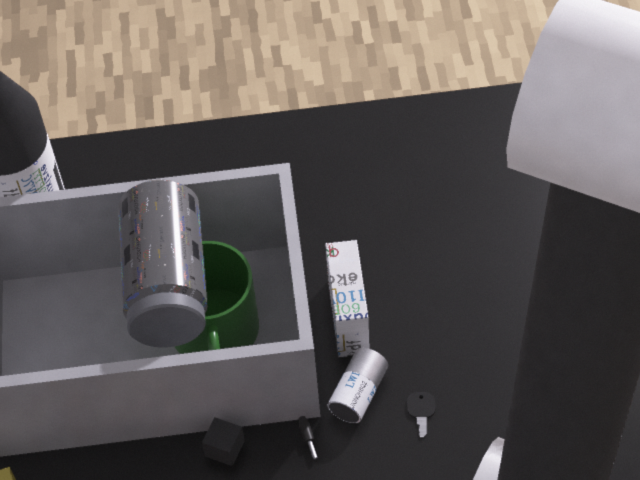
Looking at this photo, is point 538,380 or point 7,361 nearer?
point 538,380

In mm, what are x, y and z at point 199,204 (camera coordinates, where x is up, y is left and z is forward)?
(33, 112, 1358)

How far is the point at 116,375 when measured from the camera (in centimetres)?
122.4

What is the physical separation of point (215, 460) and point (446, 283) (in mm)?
282

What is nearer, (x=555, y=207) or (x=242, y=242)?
(x=555, y=207)

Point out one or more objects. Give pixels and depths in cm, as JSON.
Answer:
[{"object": "plug", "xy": [307, 434], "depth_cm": 130.3}, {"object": "battery", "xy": [358, 385], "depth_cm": 130.3}]

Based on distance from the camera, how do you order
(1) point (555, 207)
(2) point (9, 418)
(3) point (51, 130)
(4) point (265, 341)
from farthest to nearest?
1. (3) point (51, 130)
2. (4) point (265, 341)
3. (2) point (9, 418)
4. (1) point (555, 207)

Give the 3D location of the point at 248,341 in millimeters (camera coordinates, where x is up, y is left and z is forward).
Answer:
(-94, 66, 1354)

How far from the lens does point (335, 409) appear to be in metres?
1.309

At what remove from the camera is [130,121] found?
2715 mm

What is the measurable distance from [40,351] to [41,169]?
17.5 cm

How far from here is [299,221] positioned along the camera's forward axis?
1.450m

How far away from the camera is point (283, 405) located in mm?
1299

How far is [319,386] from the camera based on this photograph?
1.342m

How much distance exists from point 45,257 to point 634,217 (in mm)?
774

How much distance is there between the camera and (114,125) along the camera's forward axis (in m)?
2.712

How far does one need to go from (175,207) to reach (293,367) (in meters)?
0.175

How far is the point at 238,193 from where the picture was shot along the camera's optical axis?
1352 millimetres
